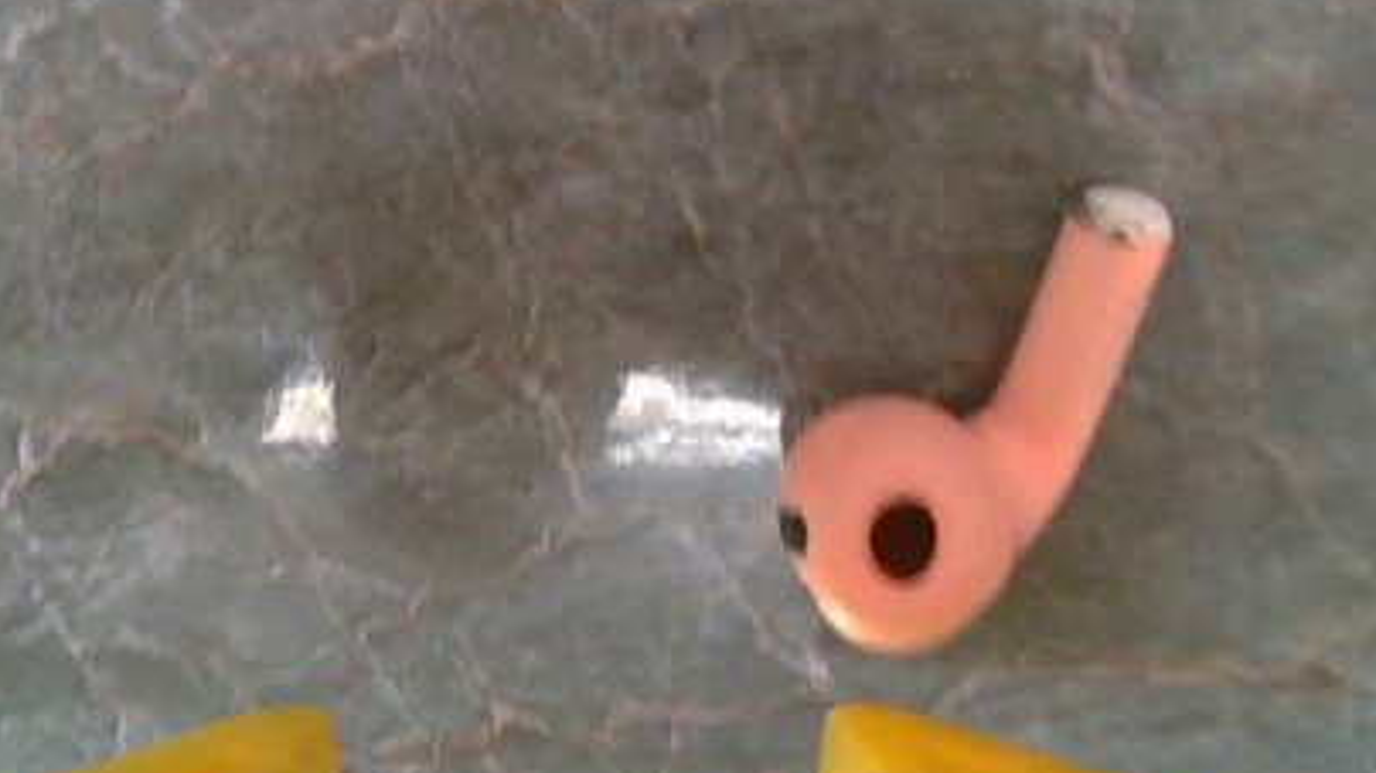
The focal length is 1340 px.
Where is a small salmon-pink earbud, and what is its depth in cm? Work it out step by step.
Position in the image: (914, 509)
Endpoints: (812, 591), (1147, 307)
Span in pixels = sqrt((1147 - 812)**2 + (591 - 307)**2) = 439 px
Real span ~ 2.9 cm
Distance from the camera = focal length * real span / span in pixels = 1340 * 2.9 / 439 = 8.9 cm
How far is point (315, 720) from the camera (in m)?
0.088
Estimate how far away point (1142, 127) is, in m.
0.080
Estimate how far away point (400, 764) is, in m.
0.115
